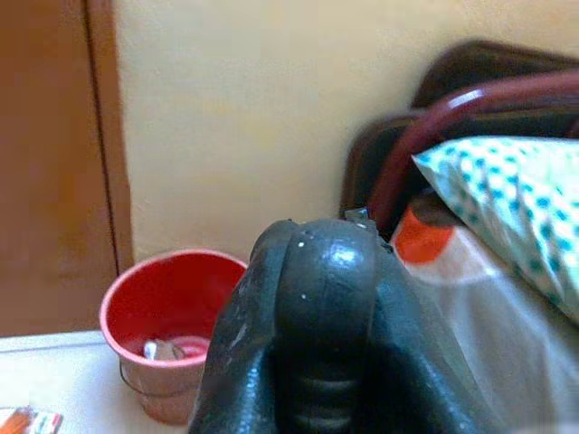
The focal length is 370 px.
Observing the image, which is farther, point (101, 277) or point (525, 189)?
point (101, 277)

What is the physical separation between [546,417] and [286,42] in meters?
0.607

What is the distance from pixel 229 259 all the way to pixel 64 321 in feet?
1.416

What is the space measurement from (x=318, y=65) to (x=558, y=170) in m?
0.390

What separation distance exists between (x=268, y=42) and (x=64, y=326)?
79.6 cm

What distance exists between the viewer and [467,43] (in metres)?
0.666

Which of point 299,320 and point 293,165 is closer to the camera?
point 299,320

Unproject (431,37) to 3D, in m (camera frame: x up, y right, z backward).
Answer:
(0.303, 0.252, -0.646)

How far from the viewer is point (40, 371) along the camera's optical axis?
811 millimetres

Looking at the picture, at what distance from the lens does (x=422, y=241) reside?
0.600 metres

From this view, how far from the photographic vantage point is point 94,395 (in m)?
0.791

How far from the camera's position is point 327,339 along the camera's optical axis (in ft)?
0.187

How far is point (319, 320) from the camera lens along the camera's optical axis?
5.7cm

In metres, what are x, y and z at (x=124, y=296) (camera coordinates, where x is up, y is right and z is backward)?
(-0.172, -0.328, -0.730)

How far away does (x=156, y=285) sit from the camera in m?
0.792

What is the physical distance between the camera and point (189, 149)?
0.668 m

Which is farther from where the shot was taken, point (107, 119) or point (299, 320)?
point (107, 119)

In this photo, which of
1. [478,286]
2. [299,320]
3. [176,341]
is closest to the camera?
[299,320]

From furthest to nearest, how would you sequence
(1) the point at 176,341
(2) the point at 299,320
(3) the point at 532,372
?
(1) the point at 176,341 → (3) the point at 532,372 → (2) the point at 299,320

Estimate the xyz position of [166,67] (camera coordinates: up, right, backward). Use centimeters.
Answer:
(22.4, -19.4, -57.8)

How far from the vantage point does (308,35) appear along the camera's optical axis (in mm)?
594

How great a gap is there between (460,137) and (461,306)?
277 millimetres

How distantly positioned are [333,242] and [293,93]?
0.619 metres
